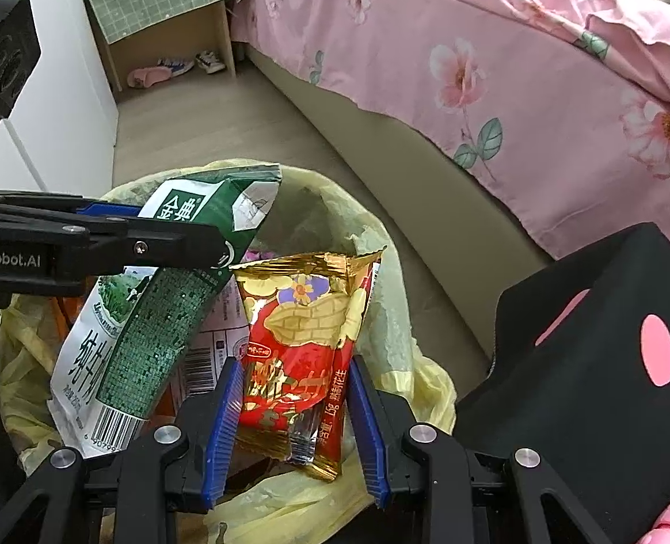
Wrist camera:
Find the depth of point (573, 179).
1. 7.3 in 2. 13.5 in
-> 2.
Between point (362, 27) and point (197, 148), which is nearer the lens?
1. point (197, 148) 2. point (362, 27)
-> 2.
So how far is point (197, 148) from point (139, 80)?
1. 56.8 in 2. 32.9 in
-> 2.
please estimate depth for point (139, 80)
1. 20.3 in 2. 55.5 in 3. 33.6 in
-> 2.
